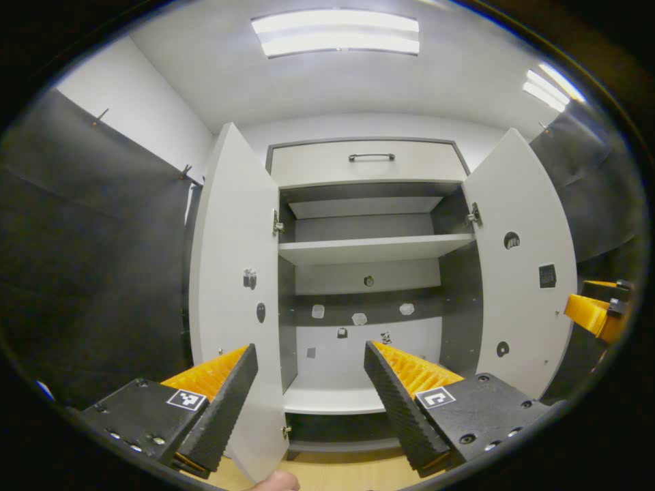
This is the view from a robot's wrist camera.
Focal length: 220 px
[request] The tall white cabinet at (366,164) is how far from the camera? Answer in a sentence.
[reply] The range from the camera to the tall white cabinet at (366,164) is 497 mm.
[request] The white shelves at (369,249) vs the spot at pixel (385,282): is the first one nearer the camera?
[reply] Yes
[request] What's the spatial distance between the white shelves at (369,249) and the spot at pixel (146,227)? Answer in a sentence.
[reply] Between the white shelves at (369,249) and the spot at pixel (146,227), the distance is 866 mm.
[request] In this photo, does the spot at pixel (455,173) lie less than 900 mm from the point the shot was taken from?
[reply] Yes
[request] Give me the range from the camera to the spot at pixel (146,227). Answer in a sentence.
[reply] The spot at pixel (146,227) lies at roughly 671 mm from the camera.
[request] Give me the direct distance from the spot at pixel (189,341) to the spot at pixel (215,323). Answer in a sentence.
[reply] The estimated distance from the spot at pixel (215,323) to the spot at pixel (189,341) is 934 mm.
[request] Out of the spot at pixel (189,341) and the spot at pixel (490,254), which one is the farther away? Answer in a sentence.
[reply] Of the spot at pixel (189,341) and the spot at pixel (490,254), the more distant from the viewpoint is the spot at pixel (189,341).
